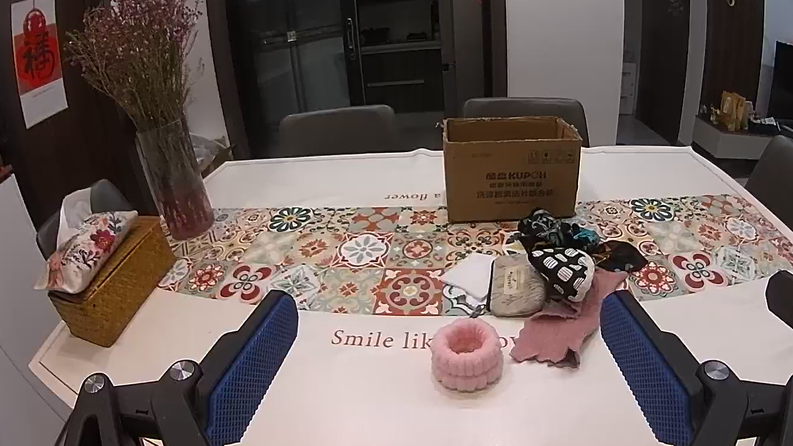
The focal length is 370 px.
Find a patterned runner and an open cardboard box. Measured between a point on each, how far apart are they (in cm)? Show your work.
Patterned runner: at (345, 253), depth ≈ 60.0 cm
Open cardboard box: at (509, 171), depth ≈ 61.5 cm
Offset in the image plane ≈ 30.9 cm
Depth offset = 61.5 - 60.0 = 1.5 cm
Straight-line distance = √(offset in the image plane² + depth offset²) = √(30.9² + 1.5²) = 30.9 cm
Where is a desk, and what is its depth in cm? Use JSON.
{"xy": [363, 427], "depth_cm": 32.1}
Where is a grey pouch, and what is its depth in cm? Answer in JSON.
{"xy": [517, 291], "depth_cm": 47.5}
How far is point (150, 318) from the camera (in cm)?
43.4
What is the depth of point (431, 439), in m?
0.309
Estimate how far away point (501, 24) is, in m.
1.601
